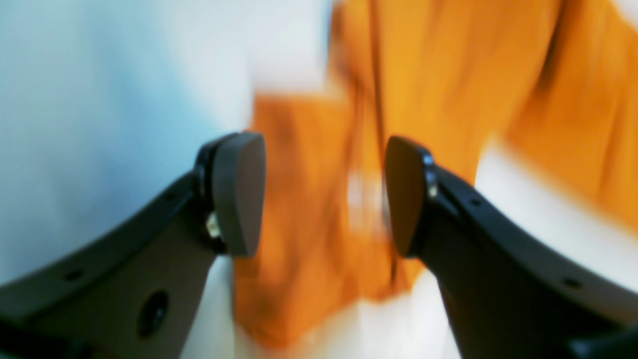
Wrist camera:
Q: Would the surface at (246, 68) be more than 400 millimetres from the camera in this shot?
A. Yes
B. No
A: B. No
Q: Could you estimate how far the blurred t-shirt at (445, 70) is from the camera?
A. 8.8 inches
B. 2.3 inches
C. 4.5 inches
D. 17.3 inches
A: A. 8.8 inches
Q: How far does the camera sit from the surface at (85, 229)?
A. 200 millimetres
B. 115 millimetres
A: A. 200 millimetres
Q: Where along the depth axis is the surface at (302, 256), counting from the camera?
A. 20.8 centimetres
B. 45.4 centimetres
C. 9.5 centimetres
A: A. 20.8 centimetres
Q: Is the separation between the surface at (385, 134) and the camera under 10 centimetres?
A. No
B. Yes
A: A. No
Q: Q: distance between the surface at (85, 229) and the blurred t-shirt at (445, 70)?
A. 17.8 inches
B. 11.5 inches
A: B. 11.5 inches
